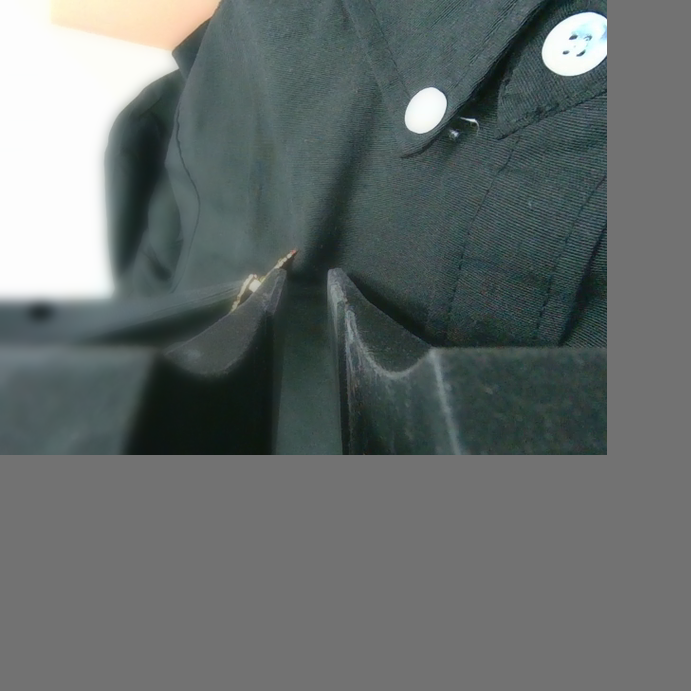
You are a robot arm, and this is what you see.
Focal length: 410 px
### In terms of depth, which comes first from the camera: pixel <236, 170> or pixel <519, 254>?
It looks like pixel <519, 254> is nearer.

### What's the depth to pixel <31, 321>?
It's roughly 14.8 centimeters from the lens.

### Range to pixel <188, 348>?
Approximately 7.9 centimeters.

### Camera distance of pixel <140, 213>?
30.7 centimeters from the camera.

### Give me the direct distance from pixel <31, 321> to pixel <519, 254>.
Looks like 15.9 centimeters.

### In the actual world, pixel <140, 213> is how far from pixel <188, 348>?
It comes to 25.1 centimeters.

